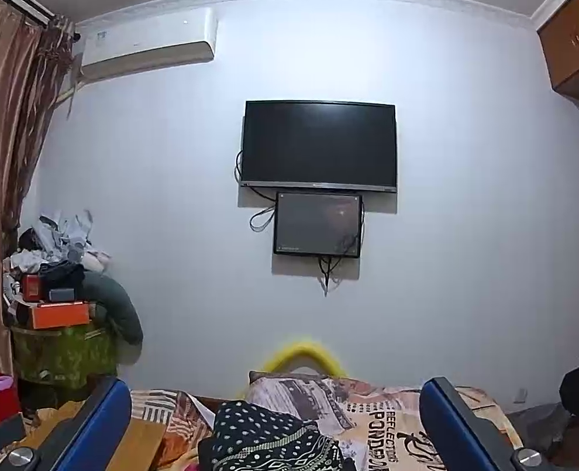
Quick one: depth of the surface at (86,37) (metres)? The depth is 1.797 metres.
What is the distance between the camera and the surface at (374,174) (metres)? Around 1.600 metres.
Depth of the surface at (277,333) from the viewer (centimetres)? About 166.3 centimetres.
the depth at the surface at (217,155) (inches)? Estimated at 67.9 inches.
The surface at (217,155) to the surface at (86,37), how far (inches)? My estimate is 51.7 inches.
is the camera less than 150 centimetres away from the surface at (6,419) Yes
